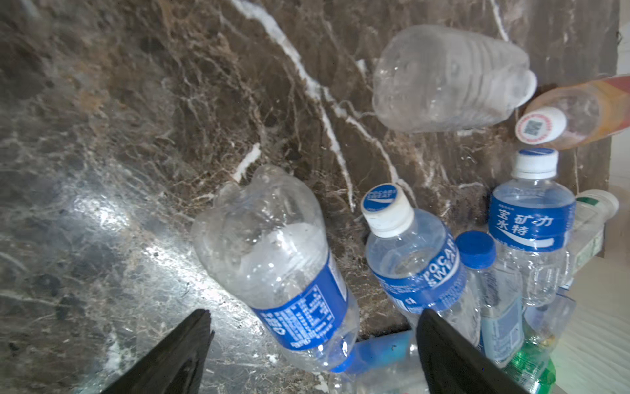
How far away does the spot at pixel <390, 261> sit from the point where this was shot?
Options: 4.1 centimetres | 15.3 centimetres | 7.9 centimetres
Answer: 15.3 centimetres
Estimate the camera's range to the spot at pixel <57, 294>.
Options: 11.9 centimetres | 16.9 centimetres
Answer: 11.9 centimetres
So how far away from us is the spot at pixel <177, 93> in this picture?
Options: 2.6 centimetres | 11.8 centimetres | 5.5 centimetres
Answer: 11.8 centimetres
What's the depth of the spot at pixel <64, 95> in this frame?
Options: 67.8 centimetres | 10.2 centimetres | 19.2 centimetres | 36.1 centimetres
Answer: 10.2 centimetres
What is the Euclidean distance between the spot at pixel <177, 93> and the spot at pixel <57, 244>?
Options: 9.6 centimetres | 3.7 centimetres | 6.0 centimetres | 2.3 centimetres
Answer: 9.6 centimetres
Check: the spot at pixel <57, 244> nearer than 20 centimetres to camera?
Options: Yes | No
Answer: Yes
